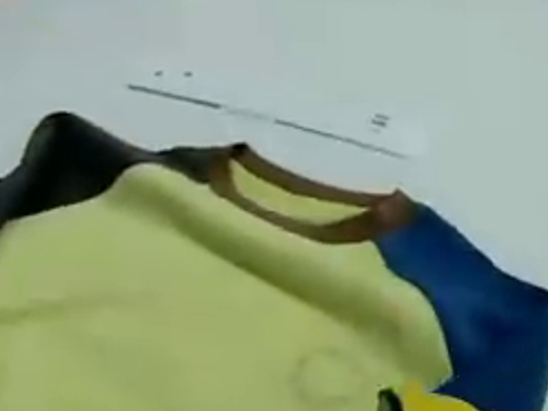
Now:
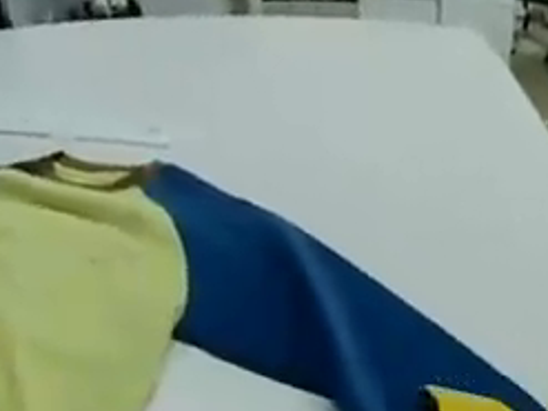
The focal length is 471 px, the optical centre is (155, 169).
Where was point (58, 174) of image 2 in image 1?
[236, 187]
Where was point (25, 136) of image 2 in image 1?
[185, 103]
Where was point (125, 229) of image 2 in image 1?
[354, 329]
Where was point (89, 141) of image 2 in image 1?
[282, 126]
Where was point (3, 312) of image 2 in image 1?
out of view
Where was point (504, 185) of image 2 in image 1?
out of view
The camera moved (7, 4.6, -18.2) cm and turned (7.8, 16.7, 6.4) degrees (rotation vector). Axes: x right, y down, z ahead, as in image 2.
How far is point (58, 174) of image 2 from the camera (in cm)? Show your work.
In image 1: (236, 187)
Lens distortion: small
Without the rotation = (236, 187) rotated by (-7.8, -16.7, -6.4) degrees = (103, 250)
Shift in y = 250 − 174 = 76 px
Pixels from centre = 250 − 169 = 81 px
Depth = (focal length × move down − pixels from centre × move ahead) ÷ shift = (471 × 4.6 − 81 × (-18.2)) ÷ 76 = (2166.6 − (-1474.2)) ÷ 76 = 3640.8 ÷ 76 = 47.9 cm
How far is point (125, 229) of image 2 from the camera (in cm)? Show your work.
In image 1: (354, 329)
Lens distortion: too large to triangulate
Depth ≈ 39.1 cm
